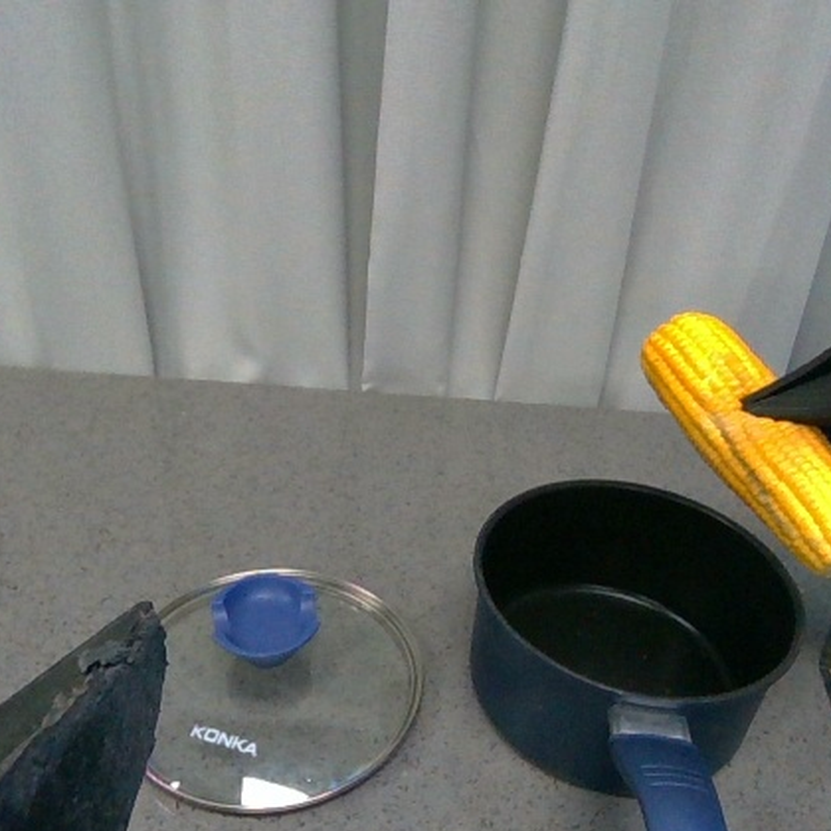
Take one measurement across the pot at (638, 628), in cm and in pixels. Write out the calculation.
Physical size ≈ 13.3 cm
Endpoints: (476, 690), (744, 730)
Apparent size = √((744 - 476)² + (730 - 690)²) = 271 px
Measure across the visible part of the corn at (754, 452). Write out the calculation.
Physical size ≈ 3.7 cm
Endpoints: (723, 478), (790, 424)
Apparent size = √((790 - 723)² + (478 - 424)²) = 86 px
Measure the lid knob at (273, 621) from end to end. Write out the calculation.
Physical size ≈ 5.3 cm
Endpoints: (214, 621), (317, 621)
Apparent size = 317 - 214 = 103 px
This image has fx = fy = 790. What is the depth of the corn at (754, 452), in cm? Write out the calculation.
Distance = focal length · physical size / apparent size = 790 · 3.7 / 86 = 34.0 cm
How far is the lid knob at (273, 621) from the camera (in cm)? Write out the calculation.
Distance = focal length · physical size / apparent size = 790 · 5.3 / 103 = 40.7 cm
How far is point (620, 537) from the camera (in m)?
0.488
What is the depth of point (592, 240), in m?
0.640
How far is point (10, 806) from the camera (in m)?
0.068
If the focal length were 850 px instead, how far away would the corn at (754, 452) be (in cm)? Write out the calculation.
Distance = focal length · physical size / apparent size = 850 · 3.7 / 86 = 36.6 cm
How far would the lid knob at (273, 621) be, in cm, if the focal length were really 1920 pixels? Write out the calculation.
Distance = focal length · physical size / apparent size = 1920 · 5.3 / 103 = 98.8 cm
